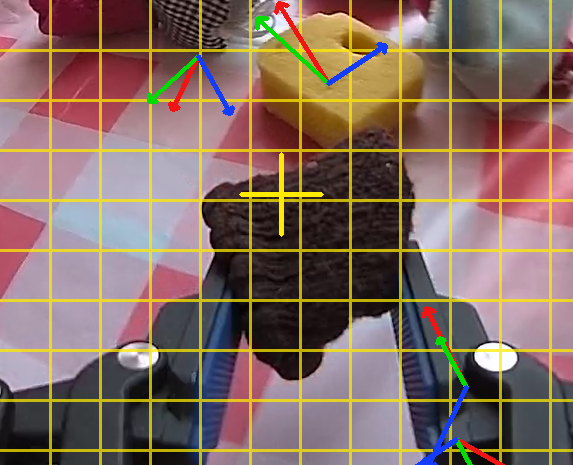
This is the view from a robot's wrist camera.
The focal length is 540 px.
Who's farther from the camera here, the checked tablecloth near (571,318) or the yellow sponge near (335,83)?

The yellow sponge

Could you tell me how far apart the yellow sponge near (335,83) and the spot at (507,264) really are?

99 millimeters

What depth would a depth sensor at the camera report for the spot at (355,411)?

166 millimeters

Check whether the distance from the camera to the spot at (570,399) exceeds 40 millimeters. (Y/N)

Y

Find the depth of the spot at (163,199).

219 millimeters

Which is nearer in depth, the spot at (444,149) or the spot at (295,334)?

The spot at (295,334)

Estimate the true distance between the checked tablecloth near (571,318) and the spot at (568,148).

84 millimeters

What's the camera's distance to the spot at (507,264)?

189 millimeters

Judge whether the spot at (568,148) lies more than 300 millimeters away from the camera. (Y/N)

N

